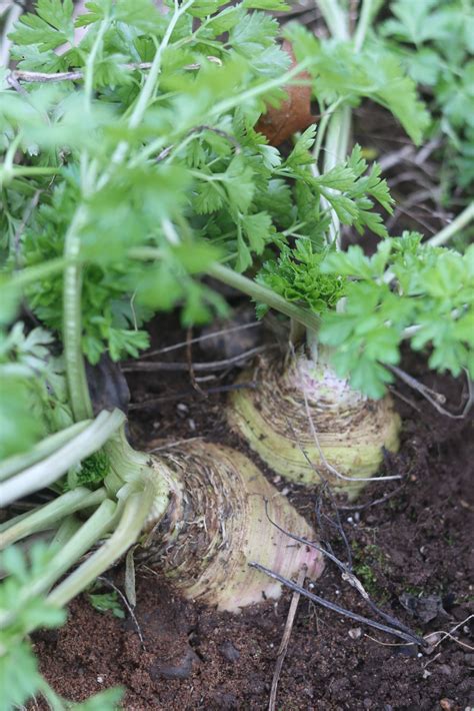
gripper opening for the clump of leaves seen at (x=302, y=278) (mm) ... 51
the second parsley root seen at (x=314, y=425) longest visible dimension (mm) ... 114
